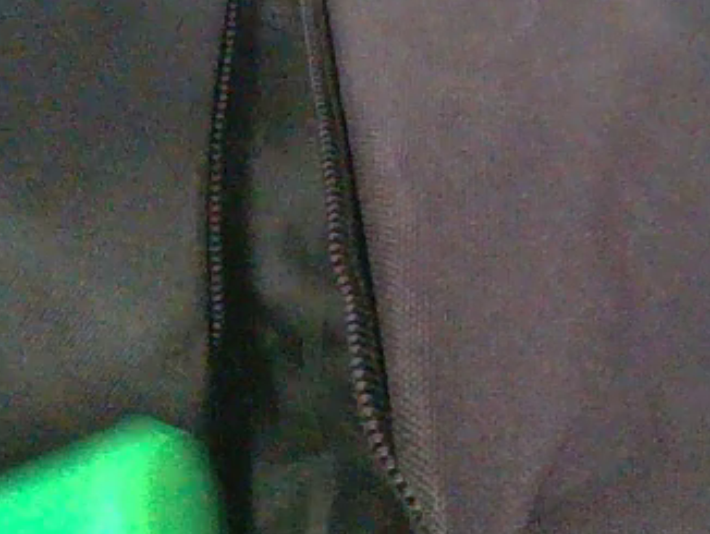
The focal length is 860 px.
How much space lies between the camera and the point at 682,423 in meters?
0.190

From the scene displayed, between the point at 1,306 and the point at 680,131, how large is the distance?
17.7 centimetres

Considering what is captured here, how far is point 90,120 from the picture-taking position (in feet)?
0.807

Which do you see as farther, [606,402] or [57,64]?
[57,64]

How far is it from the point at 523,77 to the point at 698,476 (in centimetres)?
10.7

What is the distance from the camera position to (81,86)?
0.251 m

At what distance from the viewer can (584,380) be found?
18.8cm

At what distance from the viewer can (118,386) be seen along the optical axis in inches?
8.15

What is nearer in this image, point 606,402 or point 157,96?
point 606,402

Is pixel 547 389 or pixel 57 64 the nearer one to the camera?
pixel 547 389

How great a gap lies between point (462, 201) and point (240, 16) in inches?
4.20

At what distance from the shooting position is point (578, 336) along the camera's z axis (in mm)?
192

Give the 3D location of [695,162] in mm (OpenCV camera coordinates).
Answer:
(89, -28, 216)

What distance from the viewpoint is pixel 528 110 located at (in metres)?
0.212

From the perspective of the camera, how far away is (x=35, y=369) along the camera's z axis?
0.210m

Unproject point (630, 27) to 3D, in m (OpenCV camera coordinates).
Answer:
(0.074, -0.064, 0.225)

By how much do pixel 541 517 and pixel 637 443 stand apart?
0.111 ft

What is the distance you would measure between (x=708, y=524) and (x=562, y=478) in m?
0.035

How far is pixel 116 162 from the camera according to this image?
239 millimetres

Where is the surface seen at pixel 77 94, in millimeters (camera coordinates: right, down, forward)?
(-76, -47, 250)

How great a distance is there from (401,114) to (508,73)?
1.42 inches
